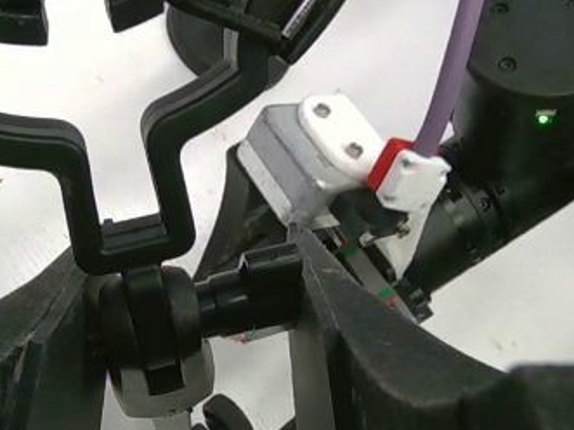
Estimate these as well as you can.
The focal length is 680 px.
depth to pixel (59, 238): 42.2 cm.
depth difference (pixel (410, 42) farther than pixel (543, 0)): 40.2 cm.
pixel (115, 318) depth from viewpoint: 11.6 cm.
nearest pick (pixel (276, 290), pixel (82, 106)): Pixel (276, 290).
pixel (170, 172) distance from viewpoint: 10.3 cm.
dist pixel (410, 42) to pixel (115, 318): 59.2 cm.
